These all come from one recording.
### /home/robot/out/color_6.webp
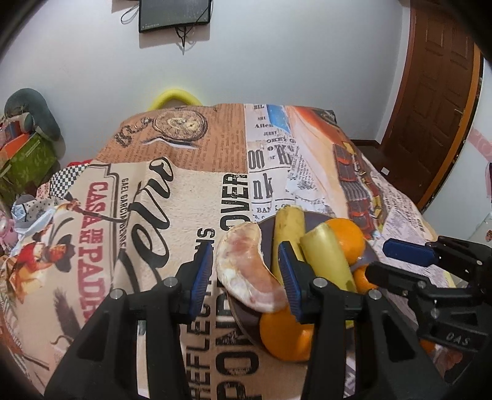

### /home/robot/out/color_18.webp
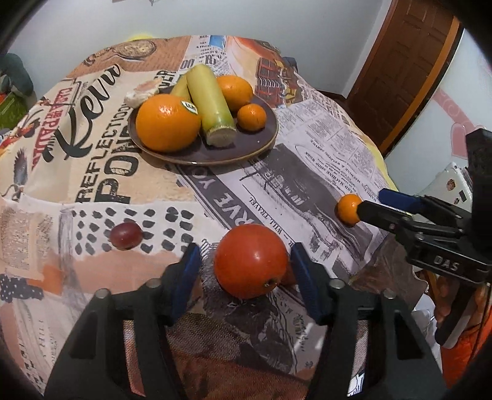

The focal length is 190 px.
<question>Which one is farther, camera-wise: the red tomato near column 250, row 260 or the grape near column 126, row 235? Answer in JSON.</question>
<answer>{"estimate": "grape"}</answer>
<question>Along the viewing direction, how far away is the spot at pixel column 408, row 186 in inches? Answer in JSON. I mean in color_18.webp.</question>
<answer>{"estimate_in": 34.8}</answer>
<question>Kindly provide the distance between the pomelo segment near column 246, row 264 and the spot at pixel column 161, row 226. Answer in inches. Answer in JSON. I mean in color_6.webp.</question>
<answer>{"estimate_in": 5.3}</answer>
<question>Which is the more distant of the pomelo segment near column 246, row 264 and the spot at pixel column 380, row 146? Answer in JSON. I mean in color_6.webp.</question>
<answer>{"estimate": "spot at pixel column 380, row 146"}</answer>
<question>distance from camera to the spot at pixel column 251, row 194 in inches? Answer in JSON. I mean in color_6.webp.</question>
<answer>{"estimate_in": 11.8}</answer>
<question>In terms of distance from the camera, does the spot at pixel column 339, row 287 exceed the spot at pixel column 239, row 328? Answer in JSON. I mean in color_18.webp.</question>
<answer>{"estimate": false}</answer>
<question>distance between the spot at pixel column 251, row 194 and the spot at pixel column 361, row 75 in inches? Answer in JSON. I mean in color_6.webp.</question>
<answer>{"estimate_in": 67.4}</answer>
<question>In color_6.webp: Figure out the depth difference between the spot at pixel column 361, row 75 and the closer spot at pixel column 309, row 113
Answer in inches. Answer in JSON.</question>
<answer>{"estimate_in": 27.3}</answer>
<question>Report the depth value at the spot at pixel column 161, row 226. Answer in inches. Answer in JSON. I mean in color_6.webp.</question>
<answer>{"estimate_in": 9.1}</answer>
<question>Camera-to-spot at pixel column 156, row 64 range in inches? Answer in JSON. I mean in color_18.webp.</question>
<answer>{"estimate_in": 12.7}</answer>
